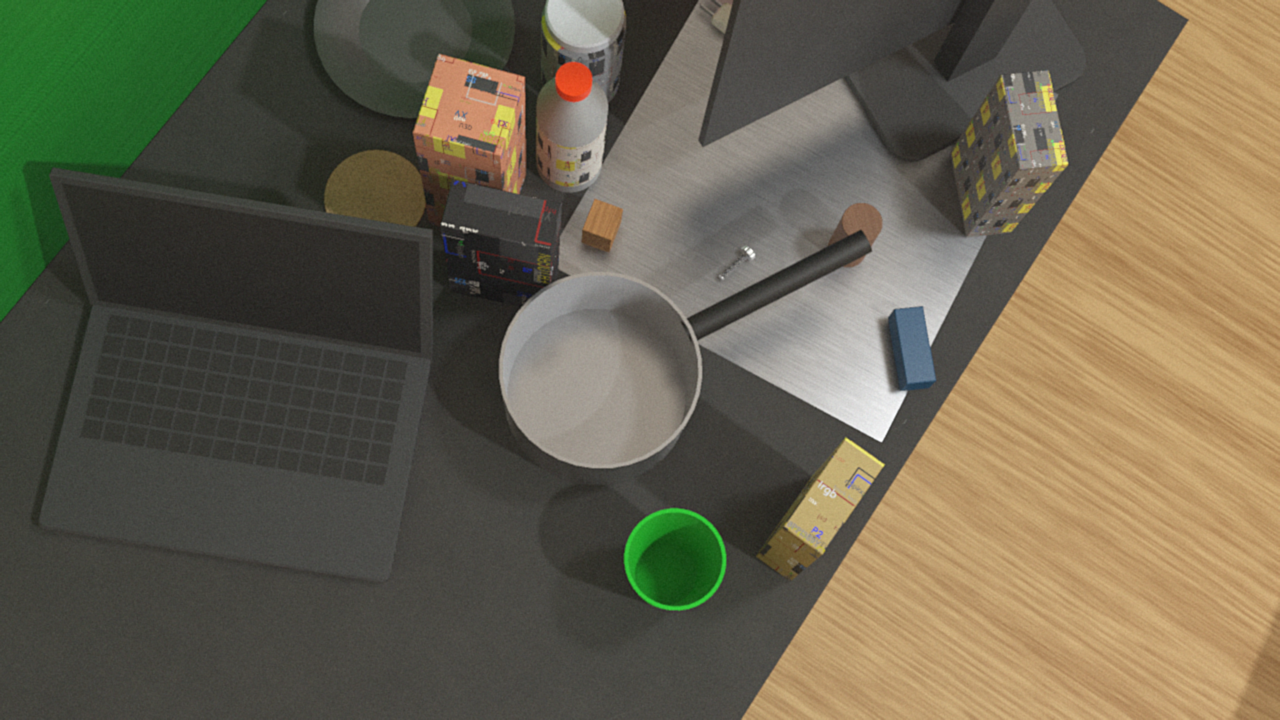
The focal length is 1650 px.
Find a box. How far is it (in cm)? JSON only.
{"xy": [500, 243], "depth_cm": 133.0}
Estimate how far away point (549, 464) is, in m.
1.410
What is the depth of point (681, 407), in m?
1.472
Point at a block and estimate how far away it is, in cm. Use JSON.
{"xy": [911, 348], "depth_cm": 147.4}
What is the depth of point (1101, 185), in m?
2.497
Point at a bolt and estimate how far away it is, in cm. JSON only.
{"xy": [743, 257], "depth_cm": 150.6}
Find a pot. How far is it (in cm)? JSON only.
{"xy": [622, 365], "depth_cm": 147.9}
